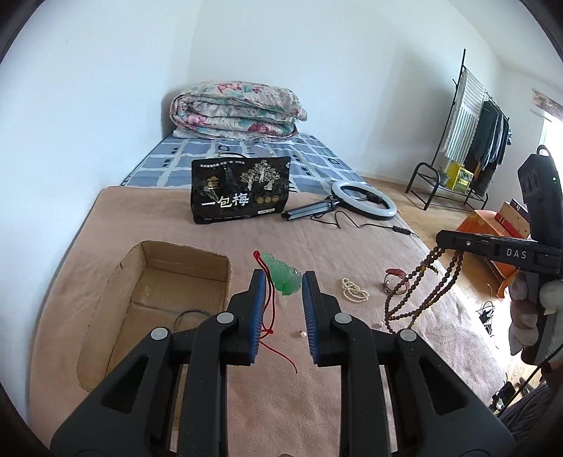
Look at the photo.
The surface at column 427, row 217 appears at a camera distance of 158.7 cm.
In the real scene, the surface at column 427, row 217 and the surface at column 373, row 116 are separated by 100.0 cm, point to point.
For the translucent green pendant seen at column 287, row 277 versus the surface at column 334, row 60, closer to the camera is the translucent green pendant seen at column 287, row 277.
Between the surface at column 378, row 232 and the surface at column 163, row 137, the one lying at greater depth is the surface at column 163, row 137.
